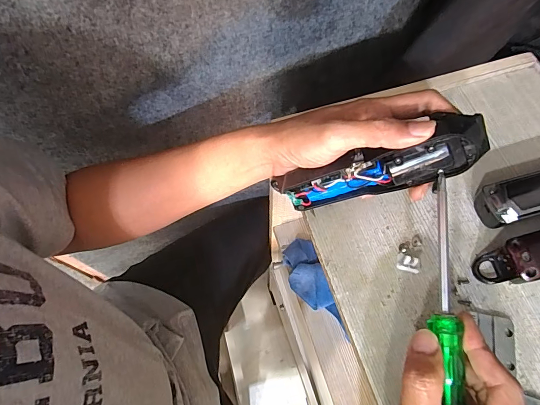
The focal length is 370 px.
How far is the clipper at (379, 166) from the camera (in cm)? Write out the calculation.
Edges: (292, 204), (485, 126)
True size ≈ 16.8 cm
Size in the image = √((485 - 292)² + (204 - 126)²) = 208 px
Depth = focal length · true size / size in the image = 370 · 16.8 / 208 = 29.9 cm
